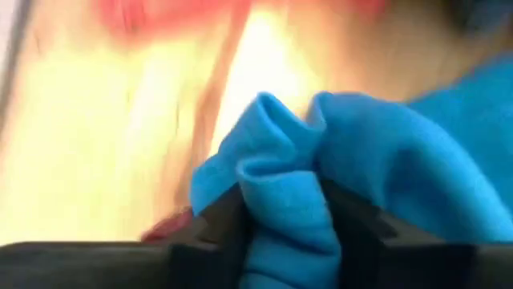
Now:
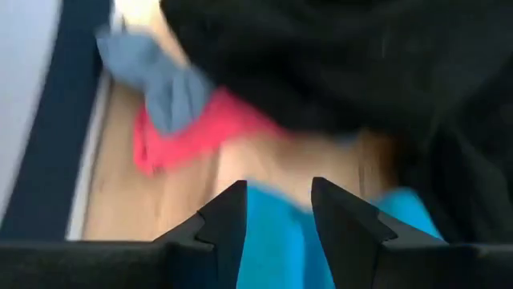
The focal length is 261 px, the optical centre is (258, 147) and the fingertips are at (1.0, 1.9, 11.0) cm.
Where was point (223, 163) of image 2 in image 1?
[245, 42]
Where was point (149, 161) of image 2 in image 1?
[119, 5]
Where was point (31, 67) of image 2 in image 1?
out of view
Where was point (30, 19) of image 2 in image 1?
out of view
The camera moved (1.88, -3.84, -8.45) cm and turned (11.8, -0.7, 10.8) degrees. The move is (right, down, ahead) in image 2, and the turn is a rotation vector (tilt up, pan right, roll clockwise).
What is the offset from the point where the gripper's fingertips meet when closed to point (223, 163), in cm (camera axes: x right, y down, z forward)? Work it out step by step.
Same point in image 1: (245, 42)
Lens distortion: small
Corrected for the turn = (245, 42) rotated by (-11.8, 0.7, -10.8) degrees = (235, 104)
Parallax in y = 104 - 163 = -59 px
Pixels from centre = 104 - 147 = -43 px
Depth = (focal length * move down - pixels from centre * move ahead) / parallax = (261 * (-3.84) - (-43) * (-8.45)) / (-59) = (-1002.24 - 363.35) / (-59) = -1365.59 / (-59) = 23.1 cm
Right of the camera = (x - centre x) * depth / focal length = (223 - 258) * 23.1 / 261 = -3.1 cm
Down from the camera = (y - centre y) * depth / focal length = (163 - 147) * 23.1 / 261 = 1.4 cm
Offset = (right, down, depth) - fingertips = (-3.1, 1.4, 23.1) - (1.0, 1.9, 11.0) = (-4.1, -0.5, 12.1) cm
Between the fingers? no
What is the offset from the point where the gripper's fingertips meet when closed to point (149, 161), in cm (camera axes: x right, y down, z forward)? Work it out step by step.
Same point in image 1: (119, 5)
Lens distortion: small
Corrected for the turn = (119, 5) rotated by (-11.8, 0.7, -10.8) degrees = (116, 94)
Parallax in y = 94 - 161 = -67 px
Pixels from centre = 94 - 147 = -53 px
Depth = (focal length * move down - pixels from centre * move ahead) / parallax = (261 * (-3.84) - (-53) * (-8.45)) / (-67) = (-1002.24 - 447.85) / (-67) = -1450.09 / (-67) = 21.6 cm
Right of the camera = (x - centre x) * depth / focal length = (149 - 258) * 21.6 / 261 = -9.0 cm
Down from the camera = (y - centre y) * depth / focal length = (161 - 147) * 21.6 / 261 = 1.2 cm
Offset = (right, down, depth) - fingertips = (-9.0, 1.2, 21.6) - (1.0, 1.9, 11.0) = (-10.0, -0.7, 10.6) cm
Between the fingers? no
